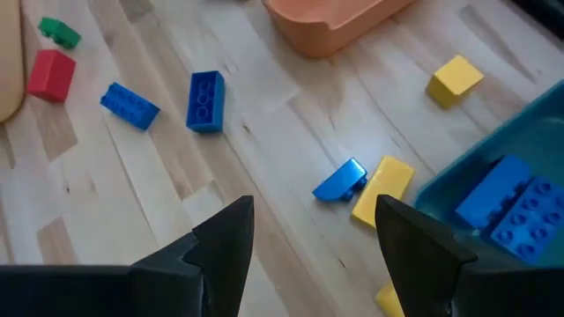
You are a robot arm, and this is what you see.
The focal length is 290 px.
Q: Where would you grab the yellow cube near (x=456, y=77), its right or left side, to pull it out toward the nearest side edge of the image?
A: Right
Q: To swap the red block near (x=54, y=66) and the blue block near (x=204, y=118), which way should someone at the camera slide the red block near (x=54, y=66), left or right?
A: Right
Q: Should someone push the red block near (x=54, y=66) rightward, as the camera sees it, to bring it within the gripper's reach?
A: Yes
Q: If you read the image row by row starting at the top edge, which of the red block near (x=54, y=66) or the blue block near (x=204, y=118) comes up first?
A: The red block
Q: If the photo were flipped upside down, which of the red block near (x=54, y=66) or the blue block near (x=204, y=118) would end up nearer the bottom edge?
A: The red block
